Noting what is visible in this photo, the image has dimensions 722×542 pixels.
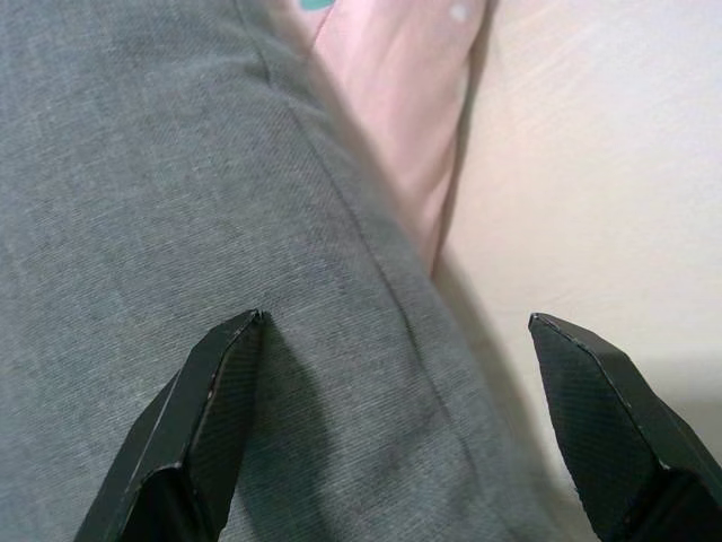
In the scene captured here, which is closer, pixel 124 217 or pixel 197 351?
pixel 197 351

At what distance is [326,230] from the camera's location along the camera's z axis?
0.377ft

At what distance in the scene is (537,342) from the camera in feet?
0.355

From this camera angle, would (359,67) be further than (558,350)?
Yes

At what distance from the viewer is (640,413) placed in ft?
0.242

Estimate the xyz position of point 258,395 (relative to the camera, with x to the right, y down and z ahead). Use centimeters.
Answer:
(-2.3, 2.9, 10.4)

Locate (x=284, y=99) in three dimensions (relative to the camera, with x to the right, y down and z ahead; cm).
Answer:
(-2.2, -4.8, 13.0)

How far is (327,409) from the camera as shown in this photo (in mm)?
103

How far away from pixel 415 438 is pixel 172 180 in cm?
8.5

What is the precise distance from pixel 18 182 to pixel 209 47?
6.2cm

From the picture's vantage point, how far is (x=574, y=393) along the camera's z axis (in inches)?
3.63

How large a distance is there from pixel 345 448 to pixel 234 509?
2.8 cm

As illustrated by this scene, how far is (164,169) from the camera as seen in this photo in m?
0.113

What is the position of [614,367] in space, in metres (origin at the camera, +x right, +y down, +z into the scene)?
(0.046, 0.018, 0.084)

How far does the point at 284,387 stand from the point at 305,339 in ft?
0.038

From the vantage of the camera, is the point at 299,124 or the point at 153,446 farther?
the point at 299,124

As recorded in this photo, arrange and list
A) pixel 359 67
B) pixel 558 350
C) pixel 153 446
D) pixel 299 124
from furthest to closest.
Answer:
pixel 359 67 > pixel 299 124 > pixel 558 350 > pixel 153 446

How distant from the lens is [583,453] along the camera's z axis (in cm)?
8.8

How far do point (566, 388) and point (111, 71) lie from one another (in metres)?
0.135

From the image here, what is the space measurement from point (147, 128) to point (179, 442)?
0.267 feet

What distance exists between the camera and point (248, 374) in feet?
0.310

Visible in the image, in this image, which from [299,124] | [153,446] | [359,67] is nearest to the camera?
[153,446]

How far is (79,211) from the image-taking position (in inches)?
4.46
